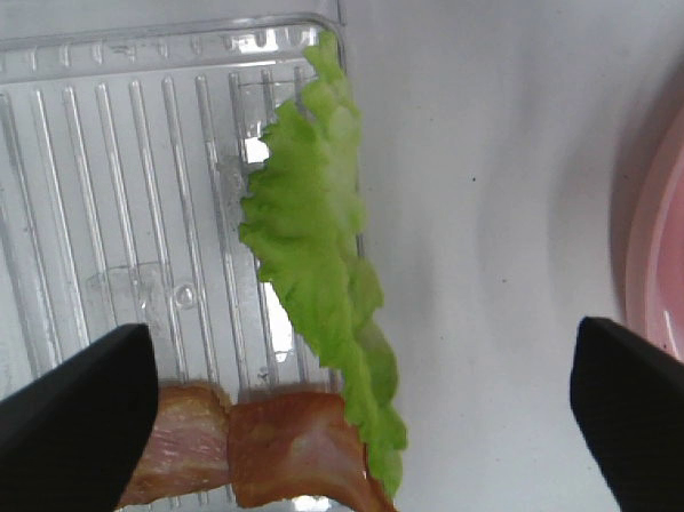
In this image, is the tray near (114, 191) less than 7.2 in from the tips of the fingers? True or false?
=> True.
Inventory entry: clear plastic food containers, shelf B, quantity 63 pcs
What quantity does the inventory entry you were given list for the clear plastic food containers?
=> It lists 63 pcs.
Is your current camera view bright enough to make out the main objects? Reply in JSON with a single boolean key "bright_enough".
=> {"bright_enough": true}
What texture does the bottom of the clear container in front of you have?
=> It has raised parallel ridges running along it.
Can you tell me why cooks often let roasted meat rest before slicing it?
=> Resting helps the meat hold on to its juices when it is cut.
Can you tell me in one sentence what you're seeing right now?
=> I see a strip of green lettuce and some browned pieces of what looks like meat in a clear ridged plastic container on a pale surface, with part of a pink object at the right.
